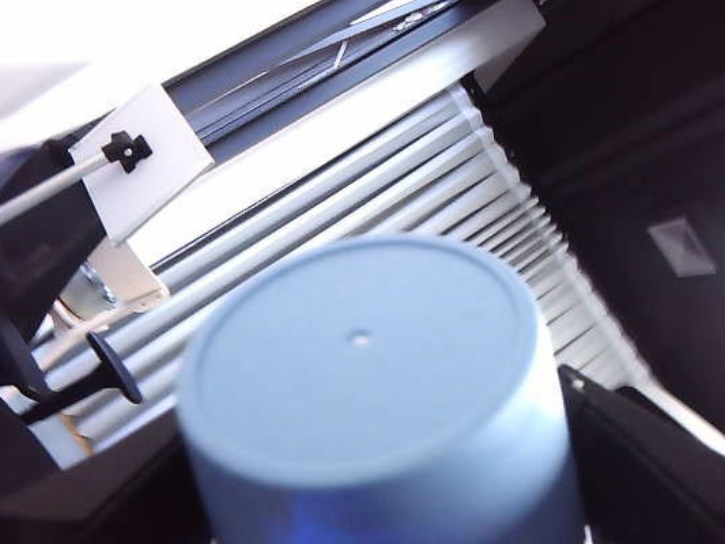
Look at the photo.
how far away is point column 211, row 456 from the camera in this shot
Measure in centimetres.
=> 8.3 centimetres
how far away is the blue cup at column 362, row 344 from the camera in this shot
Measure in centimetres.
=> 9.1 centimetres
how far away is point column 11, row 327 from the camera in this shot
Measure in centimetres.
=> 134.6 centimetres
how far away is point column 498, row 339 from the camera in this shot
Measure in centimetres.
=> 8.8 centimetres
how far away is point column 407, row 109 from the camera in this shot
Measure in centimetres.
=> 309.5 centimetres
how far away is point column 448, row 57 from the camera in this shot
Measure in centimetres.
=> 311.9 centimetres
